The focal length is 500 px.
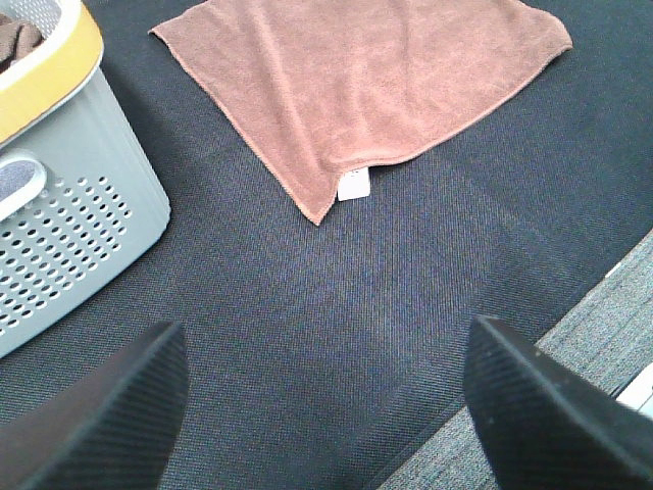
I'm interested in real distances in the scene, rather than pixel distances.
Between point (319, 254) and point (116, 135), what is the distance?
0.556 feet

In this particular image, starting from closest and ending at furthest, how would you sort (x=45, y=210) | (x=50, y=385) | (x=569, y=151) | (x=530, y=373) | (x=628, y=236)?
1. (x=530, y=373)
2. (x=45, y=210)
3. (x=50, y=385)
4. (x=628, y=236)
5. (x=569, y=151)

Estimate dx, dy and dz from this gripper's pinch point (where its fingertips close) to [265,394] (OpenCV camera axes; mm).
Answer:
(-40, 85, 223)

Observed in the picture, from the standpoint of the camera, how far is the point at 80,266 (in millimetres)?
355

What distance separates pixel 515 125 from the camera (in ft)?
1.49

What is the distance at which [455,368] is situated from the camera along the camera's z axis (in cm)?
34.5

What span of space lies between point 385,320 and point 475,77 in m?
0.26

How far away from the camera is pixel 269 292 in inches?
15.09

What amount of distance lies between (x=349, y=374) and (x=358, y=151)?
0.623ft

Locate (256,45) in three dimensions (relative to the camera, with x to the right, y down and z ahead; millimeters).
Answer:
(-72, -188, 536)

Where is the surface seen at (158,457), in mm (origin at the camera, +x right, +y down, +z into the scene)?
(-34, 48, 103)

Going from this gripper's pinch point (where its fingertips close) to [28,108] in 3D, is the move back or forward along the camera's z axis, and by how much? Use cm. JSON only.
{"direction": "forward", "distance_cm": 12.9}

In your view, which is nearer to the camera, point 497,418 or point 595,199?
point 497,418

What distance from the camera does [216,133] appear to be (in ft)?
1.56

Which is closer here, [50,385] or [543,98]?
[50,385]

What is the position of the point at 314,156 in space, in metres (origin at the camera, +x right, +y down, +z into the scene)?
(-0.009, -0.058, 0.445)

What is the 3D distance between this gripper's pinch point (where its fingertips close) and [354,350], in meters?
0.24

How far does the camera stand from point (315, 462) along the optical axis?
1.049 feet

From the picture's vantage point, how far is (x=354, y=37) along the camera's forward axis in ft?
1.75

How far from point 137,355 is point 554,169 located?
0.41 meters

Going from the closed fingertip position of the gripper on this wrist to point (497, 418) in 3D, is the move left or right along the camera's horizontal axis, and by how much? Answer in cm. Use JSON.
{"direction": "right", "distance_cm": 3.5}

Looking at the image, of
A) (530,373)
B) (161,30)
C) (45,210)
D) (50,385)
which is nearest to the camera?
(530,373)

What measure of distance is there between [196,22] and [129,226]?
297mm

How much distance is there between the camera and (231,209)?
16.79 inches

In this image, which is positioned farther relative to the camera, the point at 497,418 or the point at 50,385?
the point at 50,385

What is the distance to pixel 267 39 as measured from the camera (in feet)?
1.77

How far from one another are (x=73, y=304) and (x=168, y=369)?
309mm
